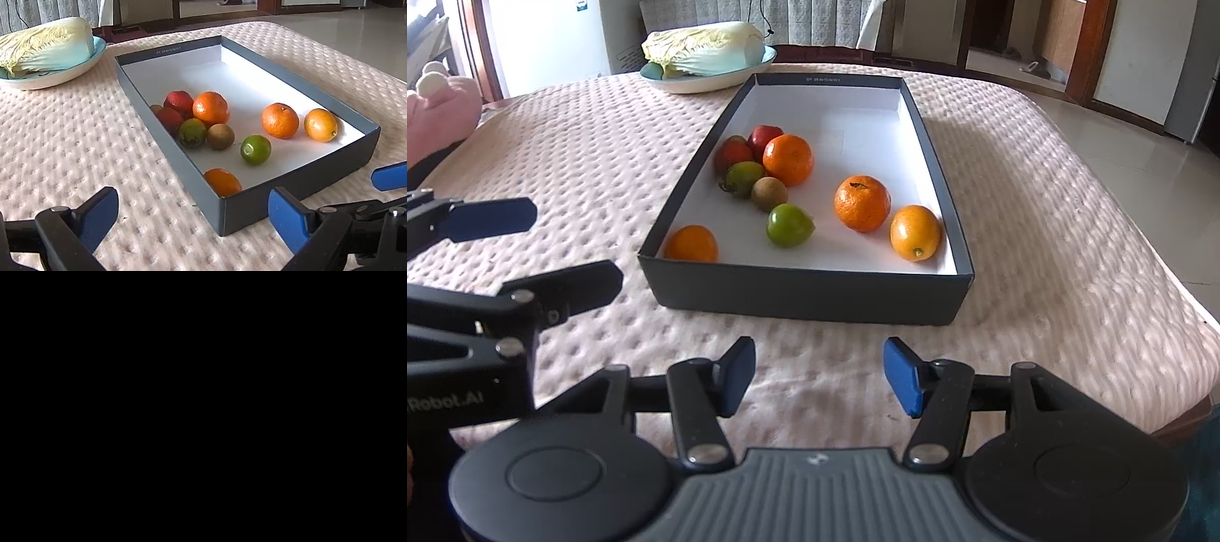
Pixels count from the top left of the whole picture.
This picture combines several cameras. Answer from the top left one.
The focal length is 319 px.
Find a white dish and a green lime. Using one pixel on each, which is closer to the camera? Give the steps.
White dish: at (76, 67), depth ≈ 44.6 cm
Green lime: at (256, 150), depth ≈ 27.8 cm
Depths: 27.8 < 44.6
Closer: green lime
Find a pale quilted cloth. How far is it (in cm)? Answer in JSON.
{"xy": [4, 158], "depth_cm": 30.7}
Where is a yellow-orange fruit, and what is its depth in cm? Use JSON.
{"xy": [321, 125], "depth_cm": 29.9}
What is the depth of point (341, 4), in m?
3.012
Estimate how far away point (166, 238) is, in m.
0.225
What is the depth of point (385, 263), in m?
0.061
